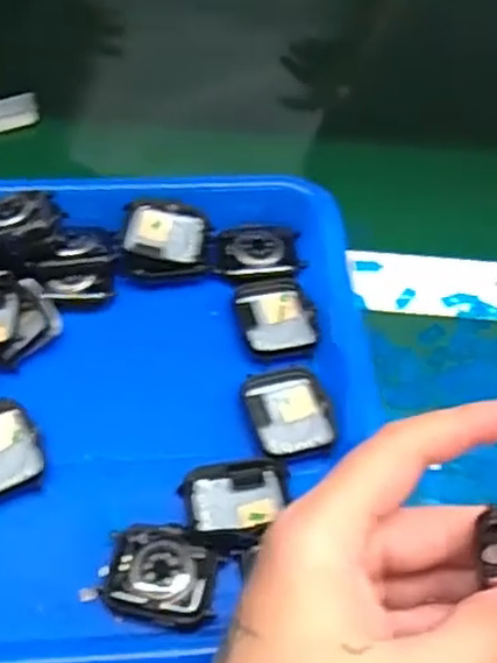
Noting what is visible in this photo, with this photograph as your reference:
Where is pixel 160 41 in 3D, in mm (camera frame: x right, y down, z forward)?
(-111, -363, 984)

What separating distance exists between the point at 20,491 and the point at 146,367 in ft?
0.268

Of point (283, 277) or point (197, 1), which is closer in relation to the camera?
point (283, 277)

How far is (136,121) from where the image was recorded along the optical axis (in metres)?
1.041

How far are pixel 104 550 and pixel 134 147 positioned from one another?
80.2cm

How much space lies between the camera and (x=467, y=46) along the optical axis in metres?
0.958

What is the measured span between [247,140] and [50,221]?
70.2 centimetres

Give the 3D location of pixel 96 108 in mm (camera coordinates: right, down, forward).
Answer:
(-198, -289, 1022)

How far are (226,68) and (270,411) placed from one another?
0.737m

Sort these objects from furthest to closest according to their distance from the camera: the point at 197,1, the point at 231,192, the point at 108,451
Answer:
the point at 197,1 > the point at 231,192 > the point at 108,451

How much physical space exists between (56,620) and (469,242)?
0.859 metres

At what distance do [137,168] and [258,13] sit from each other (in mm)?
255

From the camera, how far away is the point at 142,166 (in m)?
1.066

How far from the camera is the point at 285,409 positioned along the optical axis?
37.6 centimetres

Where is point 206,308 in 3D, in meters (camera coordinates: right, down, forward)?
(-0.021, -0.012, 0.406)

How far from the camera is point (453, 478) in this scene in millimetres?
368

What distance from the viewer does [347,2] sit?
3.108ft

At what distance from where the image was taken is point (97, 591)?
0.323m

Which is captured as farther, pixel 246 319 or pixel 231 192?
pixel 231 192

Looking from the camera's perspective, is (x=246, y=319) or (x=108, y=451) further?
(x=246, y=319)

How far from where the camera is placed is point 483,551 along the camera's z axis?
0.253m

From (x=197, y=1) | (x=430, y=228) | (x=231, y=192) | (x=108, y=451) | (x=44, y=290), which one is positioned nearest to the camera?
(x=108, y=451)

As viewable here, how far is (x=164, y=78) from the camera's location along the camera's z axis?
1014 mm
